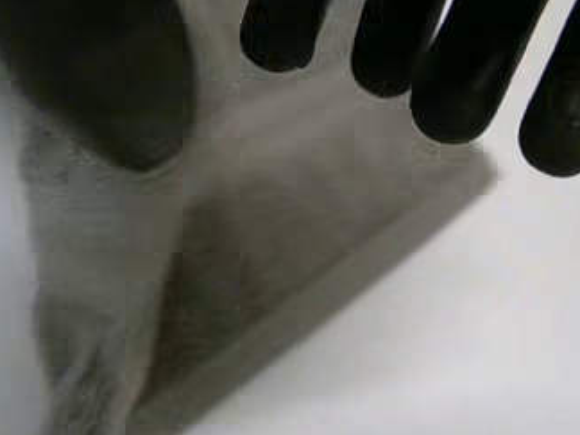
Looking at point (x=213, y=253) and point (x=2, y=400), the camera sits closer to point (x=2, y=400).
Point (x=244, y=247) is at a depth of 31.4 cm.
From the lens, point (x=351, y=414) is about 31.0 cm away.
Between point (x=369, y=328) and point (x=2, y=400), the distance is 15.8 cm.
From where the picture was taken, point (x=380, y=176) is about 37.1 cm away.
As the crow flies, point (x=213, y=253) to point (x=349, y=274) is 7.0 cm.
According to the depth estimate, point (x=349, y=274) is 33.8 cm from the camera.
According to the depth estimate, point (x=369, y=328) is 33.2 cm from the camera.
